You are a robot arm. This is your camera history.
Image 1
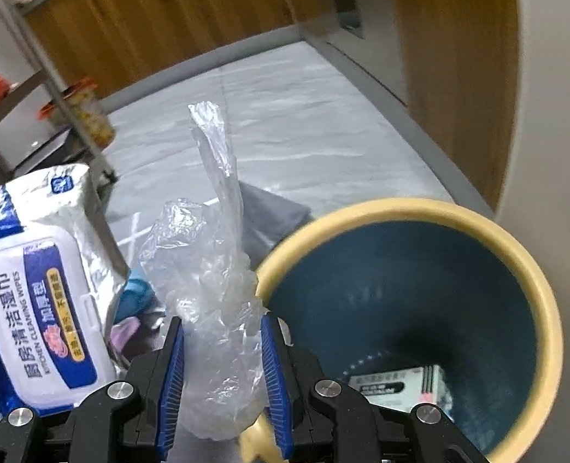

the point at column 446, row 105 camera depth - 0.506 meters.
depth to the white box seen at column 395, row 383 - 0.384 meters.
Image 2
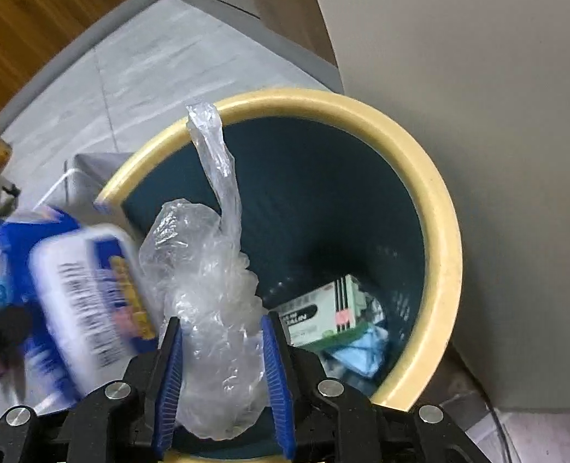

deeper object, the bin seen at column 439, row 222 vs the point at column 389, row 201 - The point at column 389, row 201.
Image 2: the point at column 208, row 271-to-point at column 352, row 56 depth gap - 0.088 meters.
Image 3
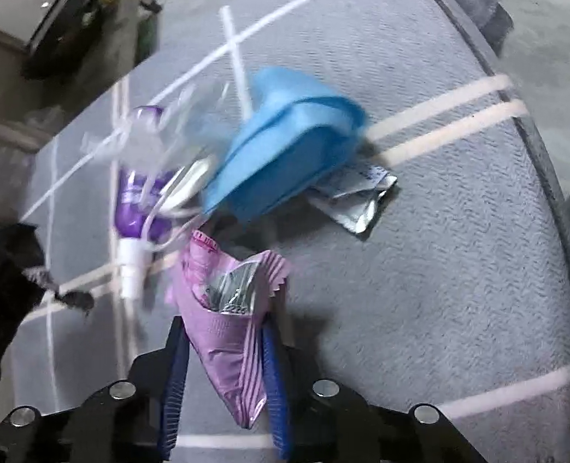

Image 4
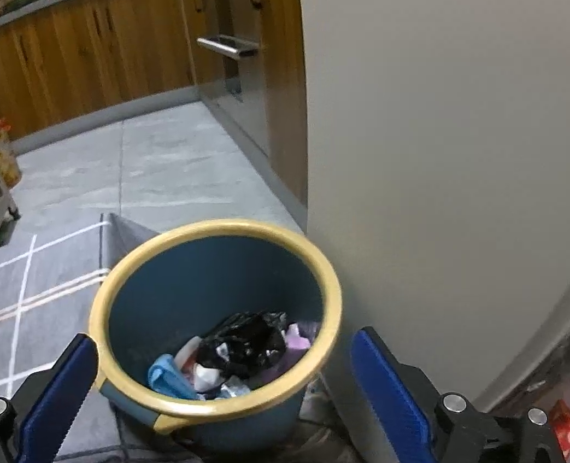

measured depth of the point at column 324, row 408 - 0.478 meters.
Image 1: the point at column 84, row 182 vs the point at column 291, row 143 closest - The point at column 84, row 182.
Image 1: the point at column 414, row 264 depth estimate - 0.328 meters.
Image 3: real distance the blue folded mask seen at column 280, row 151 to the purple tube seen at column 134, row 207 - 0.114 meters.
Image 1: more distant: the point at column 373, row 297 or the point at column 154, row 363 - The point at column 373, row 297.
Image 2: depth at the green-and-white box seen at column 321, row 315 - 0.350 meters.
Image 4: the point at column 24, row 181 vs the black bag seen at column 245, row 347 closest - The black bag seen at column 245, row 347.
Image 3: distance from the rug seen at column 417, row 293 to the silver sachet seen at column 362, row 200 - 0.046 meters.
